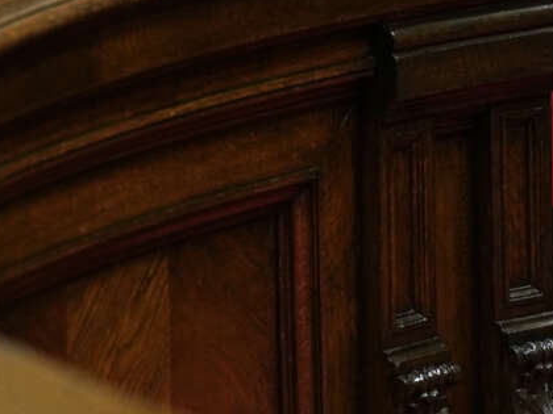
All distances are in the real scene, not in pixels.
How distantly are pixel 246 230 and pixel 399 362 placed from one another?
0.31 meters

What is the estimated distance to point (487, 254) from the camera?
3.91 m

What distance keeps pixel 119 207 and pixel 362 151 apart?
64cm

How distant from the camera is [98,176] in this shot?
119 inches

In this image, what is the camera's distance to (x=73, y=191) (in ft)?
9.73

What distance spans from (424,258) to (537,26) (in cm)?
27

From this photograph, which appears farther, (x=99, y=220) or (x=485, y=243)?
(x=485, y=243)

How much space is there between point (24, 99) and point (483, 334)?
1.31 m

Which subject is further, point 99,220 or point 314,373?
point 314,373

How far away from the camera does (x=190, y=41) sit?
3.11m

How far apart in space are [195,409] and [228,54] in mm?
334

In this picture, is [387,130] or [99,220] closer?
[99,220]

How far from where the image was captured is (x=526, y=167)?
3.95m

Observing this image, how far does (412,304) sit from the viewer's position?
3.78 meters

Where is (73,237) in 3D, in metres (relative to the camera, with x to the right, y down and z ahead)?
(-0.16, 0.02, 2.97)

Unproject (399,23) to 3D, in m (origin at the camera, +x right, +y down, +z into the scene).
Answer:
(0.11, -0.17, 3.61)

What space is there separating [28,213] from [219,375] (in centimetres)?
58

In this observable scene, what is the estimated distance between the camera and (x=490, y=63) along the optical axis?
3795 mm

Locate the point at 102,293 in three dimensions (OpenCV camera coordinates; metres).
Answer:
(-0.14, 0.07, 3.11)

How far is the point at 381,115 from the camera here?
3636 mm

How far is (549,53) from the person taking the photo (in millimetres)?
3898
